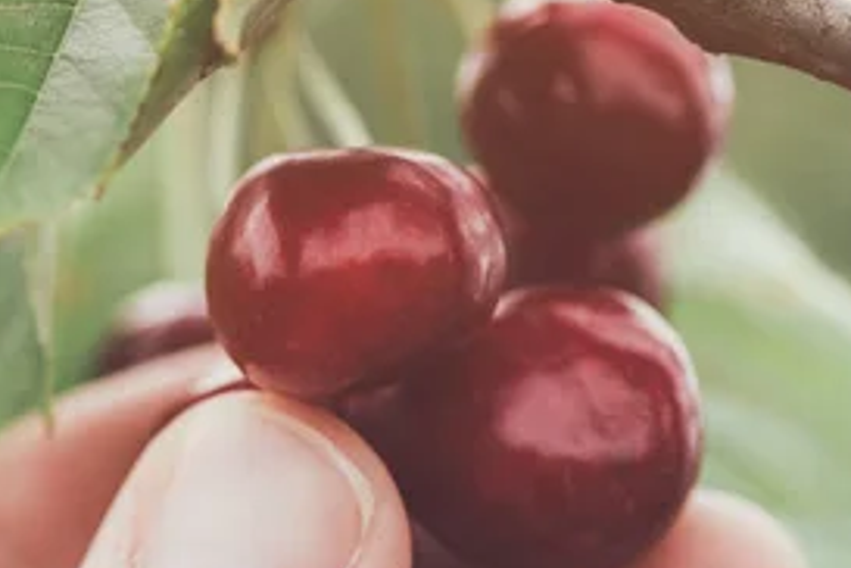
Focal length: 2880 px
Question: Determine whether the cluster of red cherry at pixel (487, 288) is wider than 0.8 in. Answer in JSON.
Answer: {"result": true}

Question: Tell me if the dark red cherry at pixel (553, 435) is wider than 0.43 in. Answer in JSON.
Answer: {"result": true}

